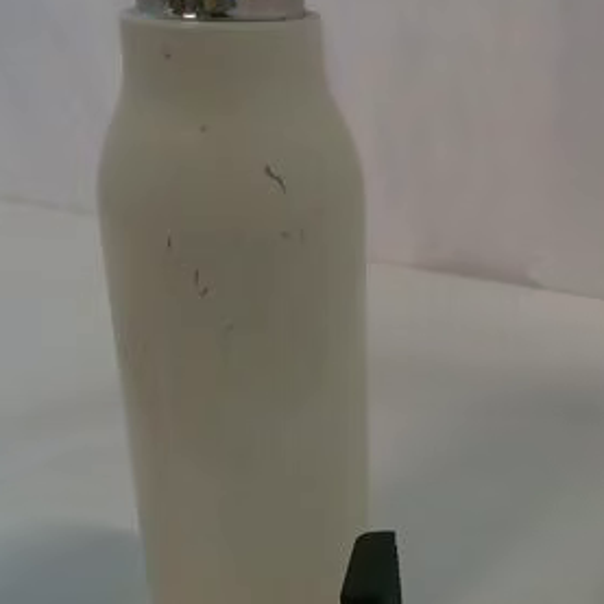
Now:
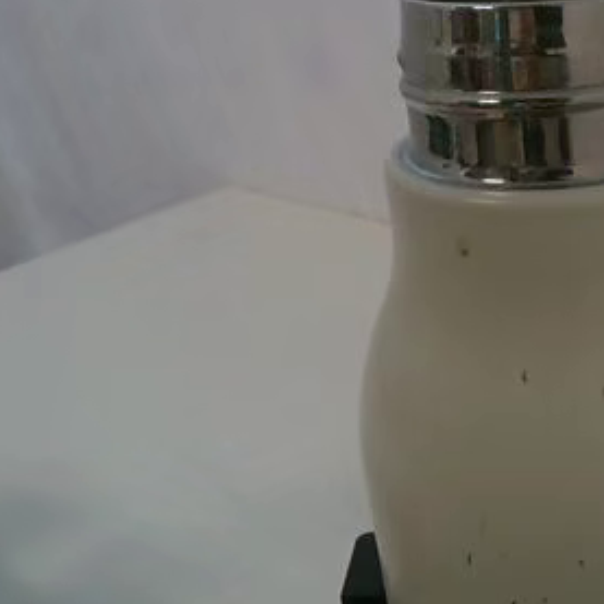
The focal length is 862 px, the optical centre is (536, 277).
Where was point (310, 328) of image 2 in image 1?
out of view
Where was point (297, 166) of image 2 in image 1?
out of view
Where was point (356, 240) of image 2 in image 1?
[20, 226]
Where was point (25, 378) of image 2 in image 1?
out of view
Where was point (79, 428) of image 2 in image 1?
out of view
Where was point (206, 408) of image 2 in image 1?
out of view
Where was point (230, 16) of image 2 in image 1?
out of view
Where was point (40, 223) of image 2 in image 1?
out of view
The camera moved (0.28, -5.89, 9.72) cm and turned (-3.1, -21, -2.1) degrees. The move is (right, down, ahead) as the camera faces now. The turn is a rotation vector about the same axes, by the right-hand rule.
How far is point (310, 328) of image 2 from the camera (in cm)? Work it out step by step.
Same point in image 1: out of view, so can't triangulate
Depth ≈ 51.4 cm
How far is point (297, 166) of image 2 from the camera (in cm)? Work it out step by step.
Same point in image 1: out of view, so can't triangulate
Depth ≈ 67.3 cm
